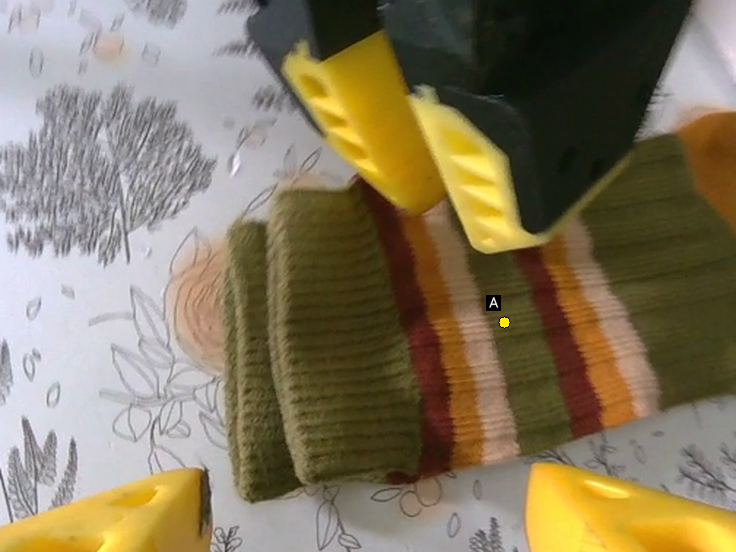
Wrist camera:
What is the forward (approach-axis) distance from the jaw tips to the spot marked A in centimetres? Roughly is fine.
about 8 cm

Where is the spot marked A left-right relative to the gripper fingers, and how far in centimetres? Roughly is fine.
4 cm right

